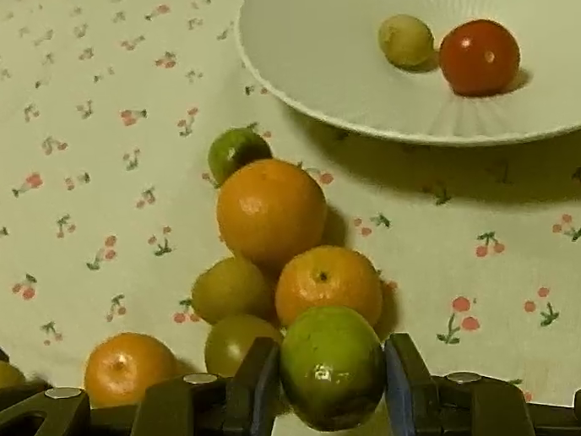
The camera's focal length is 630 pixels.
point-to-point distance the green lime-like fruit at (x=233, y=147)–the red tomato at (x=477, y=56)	112 millimeters
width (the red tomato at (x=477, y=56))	36 millimeters
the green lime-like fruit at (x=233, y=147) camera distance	252 millimeters
